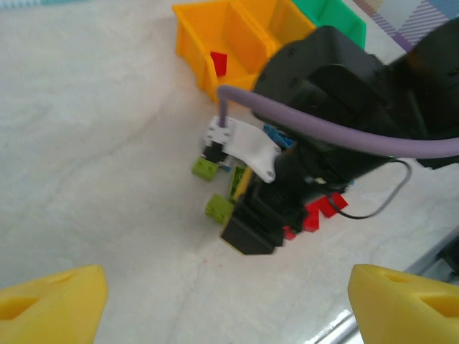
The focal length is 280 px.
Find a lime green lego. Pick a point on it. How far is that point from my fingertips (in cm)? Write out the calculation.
Where the fingertips would meet: pixel (227, 279), depth ~ 9.3 cm
Lime green lego: pixel (204, 168), depth ~ 40.6 cm
Ahead = object depth - fingertip depth = 40.6 - 9.3 = 31.3 cm
Right of the fingertips ~ -3.0 cm
Down from the fingertips ~ -4.1 cm
Straight-line distance = sqrt(ahead**2 + right**2 + down**2) = sqrt(31.3**2 + (-3.0)**2 + (-4.1)**2) = 31.7 cm
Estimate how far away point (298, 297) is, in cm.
36.5
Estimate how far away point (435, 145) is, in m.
0.130
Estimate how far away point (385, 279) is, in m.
0.076
